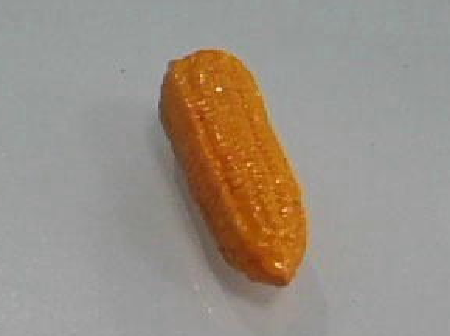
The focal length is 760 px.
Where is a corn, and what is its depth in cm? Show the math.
Position in the image: (245, 191)
Edge pixels: (189, 189), (282, 150)
Span in pixels = sqrt((282 - 189)^2 + (189 - 150)^2) = 101 px
True span: about 4.2 cm
Depth = focal length * true span / span in pixels = 760 * 4.2 / 101 = 31.6 cm
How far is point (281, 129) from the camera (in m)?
0.387
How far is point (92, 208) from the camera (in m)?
0.337
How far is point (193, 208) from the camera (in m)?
0.340
